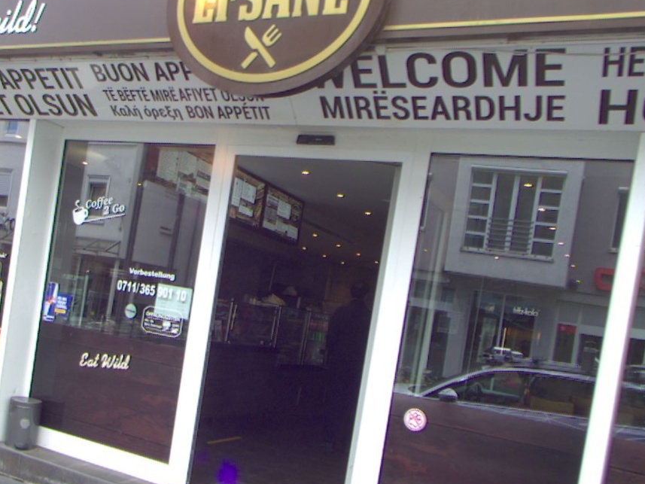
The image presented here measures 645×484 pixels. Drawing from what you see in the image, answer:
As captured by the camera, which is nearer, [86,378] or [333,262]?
[86,378]

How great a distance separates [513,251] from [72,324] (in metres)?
6.34

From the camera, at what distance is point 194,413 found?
5.02 metres

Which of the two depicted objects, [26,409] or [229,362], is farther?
[229,362]

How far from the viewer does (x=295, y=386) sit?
31.8 ft

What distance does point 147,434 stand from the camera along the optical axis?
512cm

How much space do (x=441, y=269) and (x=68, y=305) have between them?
9.37ft

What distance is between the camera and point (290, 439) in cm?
804

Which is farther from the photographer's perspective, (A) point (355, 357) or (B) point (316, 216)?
(B) point (316, 216)

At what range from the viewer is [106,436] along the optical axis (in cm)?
525

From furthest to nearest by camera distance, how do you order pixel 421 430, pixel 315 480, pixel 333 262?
pixel 333 262 > pixel 315 480 > pixel 421 430

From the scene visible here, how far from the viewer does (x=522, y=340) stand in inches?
482

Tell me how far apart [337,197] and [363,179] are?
3.63 ft

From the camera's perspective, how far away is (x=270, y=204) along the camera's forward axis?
7.83m

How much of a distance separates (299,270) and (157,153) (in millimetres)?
9308

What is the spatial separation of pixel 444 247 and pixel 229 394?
10.7 feet

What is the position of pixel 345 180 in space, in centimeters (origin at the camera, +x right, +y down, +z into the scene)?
(19, -53, 713)

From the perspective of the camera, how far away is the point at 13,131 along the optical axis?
6.43 metres

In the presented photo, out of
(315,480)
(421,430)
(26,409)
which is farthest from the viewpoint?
(315,480)

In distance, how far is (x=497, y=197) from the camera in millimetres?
6883

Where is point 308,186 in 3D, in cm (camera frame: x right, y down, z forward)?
(-16, -53, 765)

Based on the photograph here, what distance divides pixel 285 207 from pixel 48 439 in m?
3.72

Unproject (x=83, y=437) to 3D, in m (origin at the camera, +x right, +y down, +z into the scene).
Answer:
(-1.79, 1.41, 5.32)
